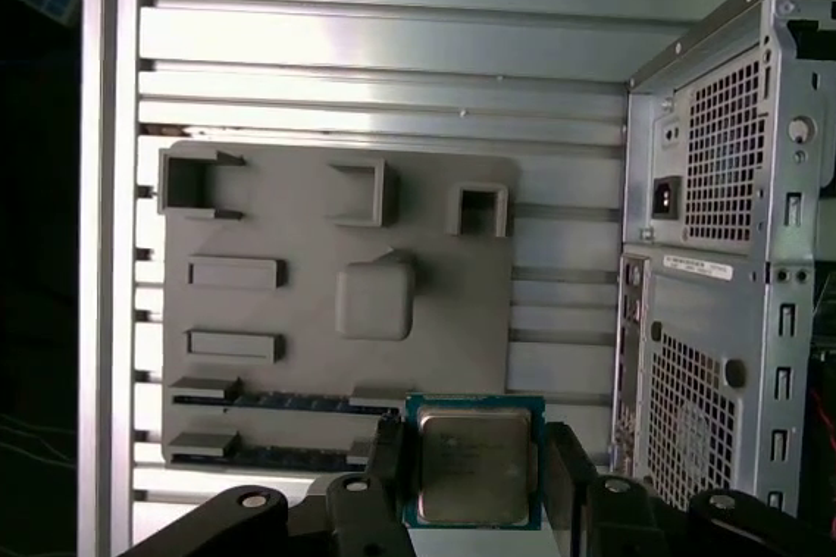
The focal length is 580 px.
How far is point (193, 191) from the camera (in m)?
0.351
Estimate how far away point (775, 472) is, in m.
0.202
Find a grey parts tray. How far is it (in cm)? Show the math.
Location: (274, 266)
Opposite edges: (165, 297), (507, 315)
Span in pixels = √((507 − 165)² + (315 − 297)²) = 342 px
True span ≈ 21.6 cm
Distance from the camera = focal length × true span ÷ span in pixels = 580 × 21.6 ÷ 342 = 36.6 cm
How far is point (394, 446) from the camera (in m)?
0.138
